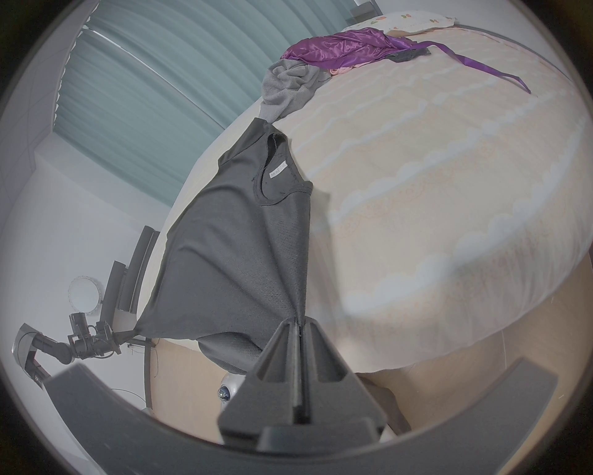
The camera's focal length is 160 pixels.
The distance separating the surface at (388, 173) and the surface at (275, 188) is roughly 13 centimeters.
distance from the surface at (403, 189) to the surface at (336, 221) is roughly 6 centimeters
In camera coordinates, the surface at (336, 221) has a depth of 14 centimeters.
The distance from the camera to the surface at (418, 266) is 9 centimeters.
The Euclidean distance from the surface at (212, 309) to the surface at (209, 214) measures 20 centimeters.
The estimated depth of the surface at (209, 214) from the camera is 31 centimeters.
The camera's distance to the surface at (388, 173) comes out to 12 centimeters.
